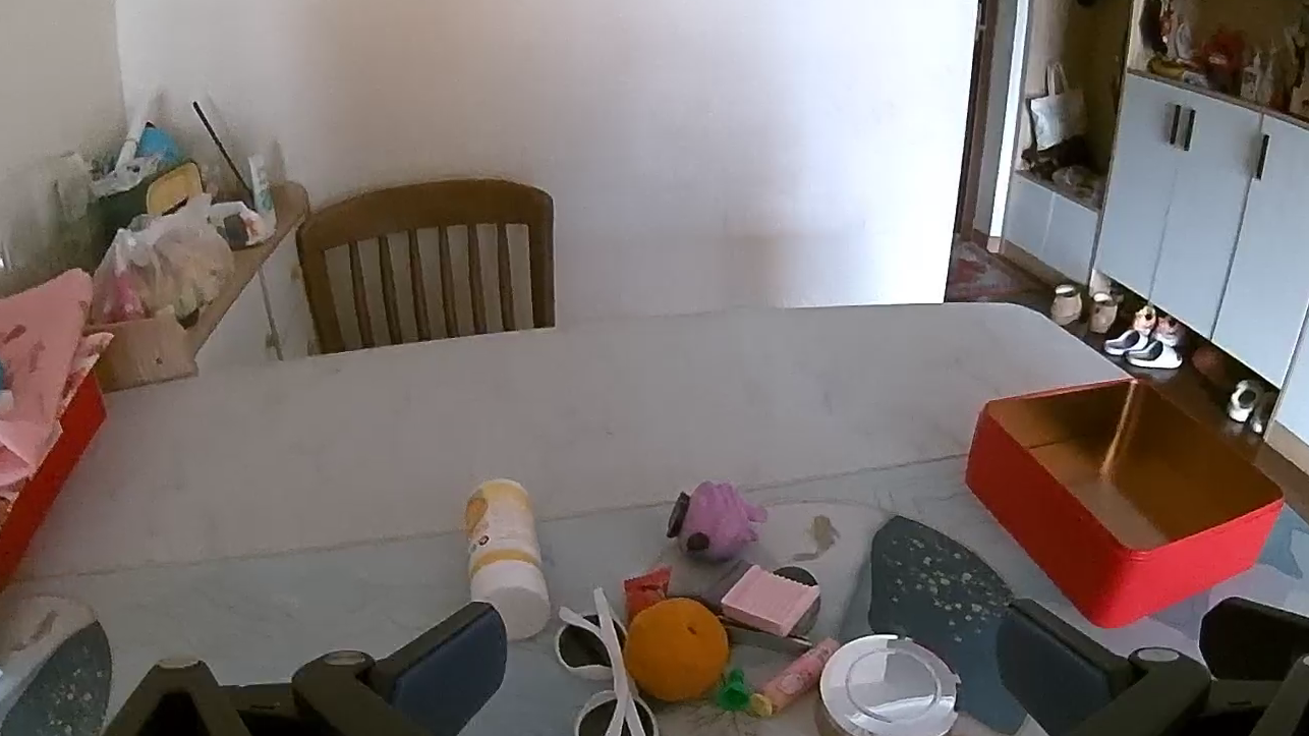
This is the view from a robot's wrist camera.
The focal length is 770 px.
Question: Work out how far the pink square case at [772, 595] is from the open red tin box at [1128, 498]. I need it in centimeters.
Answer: 33.8 centimeters

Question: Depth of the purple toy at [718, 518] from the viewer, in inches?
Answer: 18.0 inches

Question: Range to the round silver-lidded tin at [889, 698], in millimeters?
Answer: 364 millimeters

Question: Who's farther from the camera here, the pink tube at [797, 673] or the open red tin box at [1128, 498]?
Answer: the open red tin box

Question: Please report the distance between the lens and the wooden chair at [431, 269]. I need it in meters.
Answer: 1.230 meters

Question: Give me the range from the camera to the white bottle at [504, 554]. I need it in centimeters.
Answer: 41.5 centimeters

